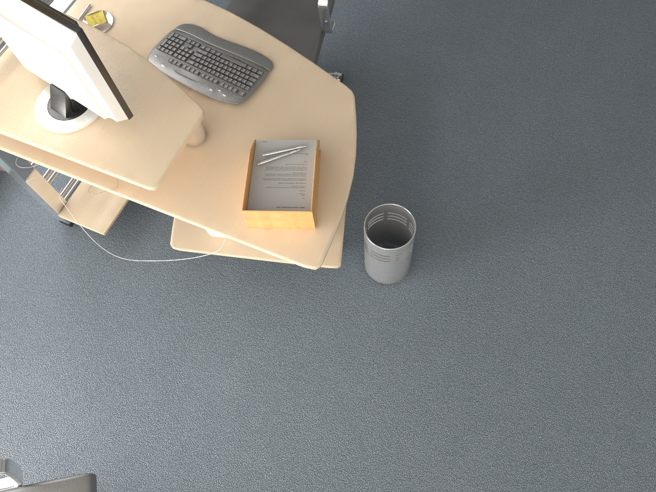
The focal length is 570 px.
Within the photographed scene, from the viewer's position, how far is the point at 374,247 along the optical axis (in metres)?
2.26

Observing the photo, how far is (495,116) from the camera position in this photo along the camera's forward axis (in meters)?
2.91

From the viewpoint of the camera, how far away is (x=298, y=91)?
6.98ft

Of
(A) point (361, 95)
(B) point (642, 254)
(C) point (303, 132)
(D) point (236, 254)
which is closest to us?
(C) point (303, 132)

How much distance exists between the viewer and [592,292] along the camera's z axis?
2.48 meters

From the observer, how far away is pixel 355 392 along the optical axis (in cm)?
236

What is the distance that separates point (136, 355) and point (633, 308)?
216 centimetres

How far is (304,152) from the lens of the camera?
6.30 feet

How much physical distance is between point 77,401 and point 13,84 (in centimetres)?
130

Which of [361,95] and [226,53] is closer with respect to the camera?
[226,53]

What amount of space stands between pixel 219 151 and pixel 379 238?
887mm

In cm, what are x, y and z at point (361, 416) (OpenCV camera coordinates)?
(14, 70, 232)

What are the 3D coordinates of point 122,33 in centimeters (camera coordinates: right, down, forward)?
(-83, -86, 231)

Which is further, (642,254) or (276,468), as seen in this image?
(642,254)

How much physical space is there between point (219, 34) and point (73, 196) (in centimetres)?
108

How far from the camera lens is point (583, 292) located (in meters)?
2.48

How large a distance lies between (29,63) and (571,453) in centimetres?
242

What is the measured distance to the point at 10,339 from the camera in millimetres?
2562

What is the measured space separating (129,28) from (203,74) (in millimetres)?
443

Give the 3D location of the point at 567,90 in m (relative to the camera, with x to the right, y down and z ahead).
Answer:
(1.24, -0.81, 2.95)

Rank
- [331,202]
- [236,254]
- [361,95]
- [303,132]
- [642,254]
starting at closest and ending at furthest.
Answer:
1. [331,202]
2. [303,132]
3. [236,254]
4. [642,254]
5. [361,95]

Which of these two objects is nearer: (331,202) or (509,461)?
(331,202)

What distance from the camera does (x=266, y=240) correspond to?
187 centimetres
